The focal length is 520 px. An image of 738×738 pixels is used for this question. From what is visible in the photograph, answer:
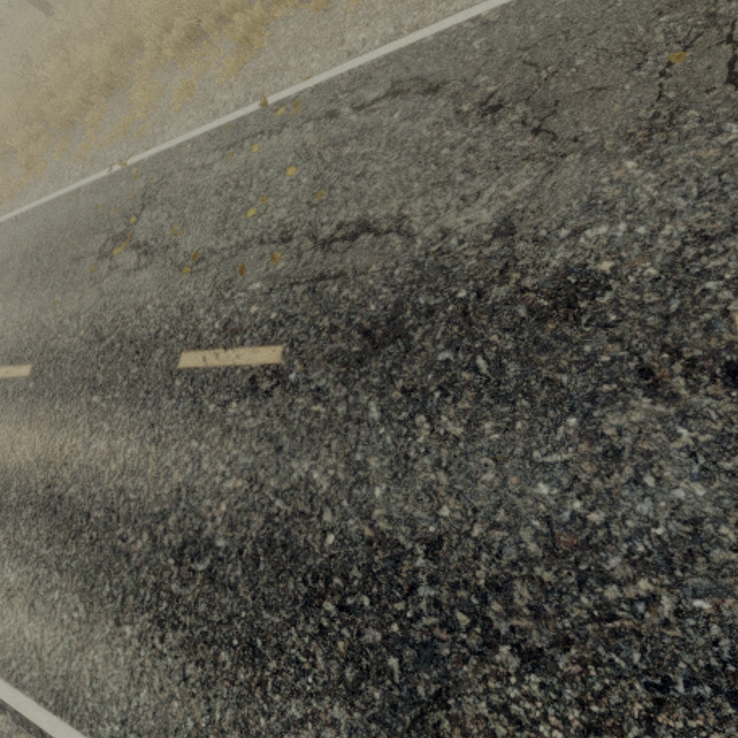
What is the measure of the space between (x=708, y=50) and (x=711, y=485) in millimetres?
2994

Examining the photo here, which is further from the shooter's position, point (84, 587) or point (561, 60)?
point (84, 587)

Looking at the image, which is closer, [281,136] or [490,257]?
[490,257]

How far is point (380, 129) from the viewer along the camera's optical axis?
201 inches

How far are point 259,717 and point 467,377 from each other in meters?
2.93

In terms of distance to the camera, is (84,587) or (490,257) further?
(84,587)

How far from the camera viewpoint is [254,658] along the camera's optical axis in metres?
4.15

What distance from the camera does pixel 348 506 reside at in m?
4.02

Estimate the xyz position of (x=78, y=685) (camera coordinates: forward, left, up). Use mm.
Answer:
(5184, 2799, -3013)

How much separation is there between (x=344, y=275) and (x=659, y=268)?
254cm

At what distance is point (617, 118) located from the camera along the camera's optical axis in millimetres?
3725

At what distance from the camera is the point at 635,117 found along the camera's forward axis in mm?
3653

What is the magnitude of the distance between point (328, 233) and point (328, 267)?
1.30 feet

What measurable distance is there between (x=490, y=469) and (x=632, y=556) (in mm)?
921

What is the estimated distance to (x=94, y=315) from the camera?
7.05 meters

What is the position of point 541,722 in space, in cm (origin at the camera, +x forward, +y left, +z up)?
(302, -94, -192)

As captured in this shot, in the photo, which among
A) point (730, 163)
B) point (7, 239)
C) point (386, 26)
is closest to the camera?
point (730, 163)

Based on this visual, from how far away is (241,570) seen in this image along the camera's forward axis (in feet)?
14.5

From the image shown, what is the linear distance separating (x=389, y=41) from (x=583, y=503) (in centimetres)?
534

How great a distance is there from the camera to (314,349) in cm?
465

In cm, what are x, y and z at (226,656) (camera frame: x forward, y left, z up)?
(429, 114, -226)

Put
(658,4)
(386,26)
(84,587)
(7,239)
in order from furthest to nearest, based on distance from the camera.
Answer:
(7,239)
(386,26)
(84,587)
(658,4)

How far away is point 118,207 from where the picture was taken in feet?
25.7
